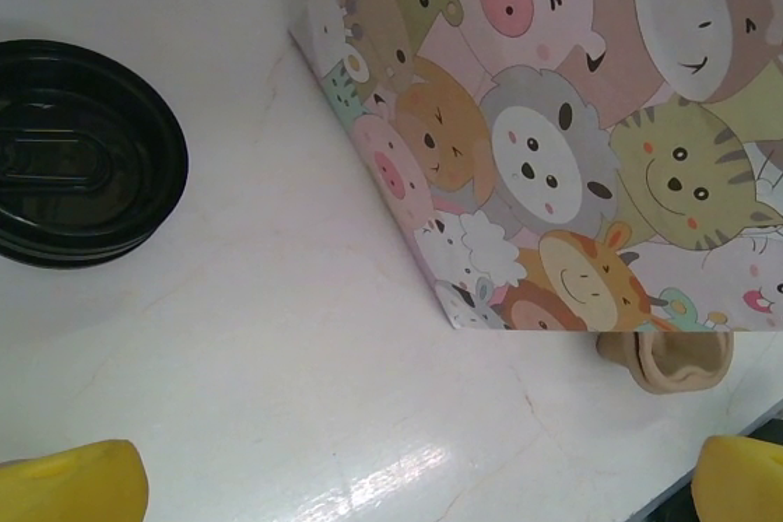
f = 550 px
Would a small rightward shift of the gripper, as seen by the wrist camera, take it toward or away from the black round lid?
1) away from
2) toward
1)
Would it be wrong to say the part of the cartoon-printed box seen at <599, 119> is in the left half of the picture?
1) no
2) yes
2)
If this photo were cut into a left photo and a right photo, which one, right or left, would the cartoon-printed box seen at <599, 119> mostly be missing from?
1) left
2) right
1)
